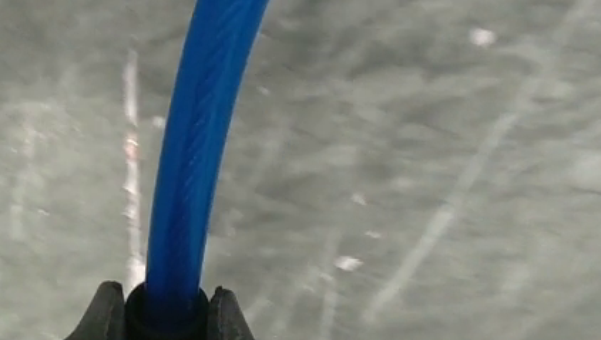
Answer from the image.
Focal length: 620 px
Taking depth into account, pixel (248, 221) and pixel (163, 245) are 10.7 centimeters apart.
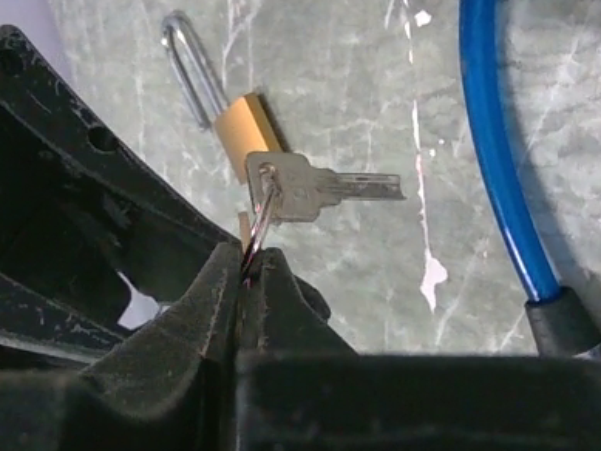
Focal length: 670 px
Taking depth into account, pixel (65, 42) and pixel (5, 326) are 57.7 centimeters apart.
